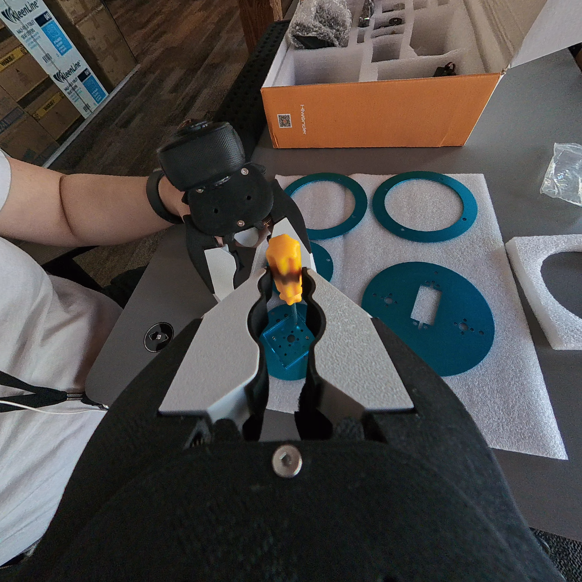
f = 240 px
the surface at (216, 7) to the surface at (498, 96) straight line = 439cm
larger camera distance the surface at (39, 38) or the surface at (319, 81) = the surface at (39, 38)
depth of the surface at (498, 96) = 39cm
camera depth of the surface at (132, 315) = 29cm
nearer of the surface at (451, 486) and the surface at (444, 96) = the surface at (451, 486)
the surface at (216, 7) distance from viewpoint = 306cm
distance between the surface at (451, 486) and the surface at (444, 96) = 40cm
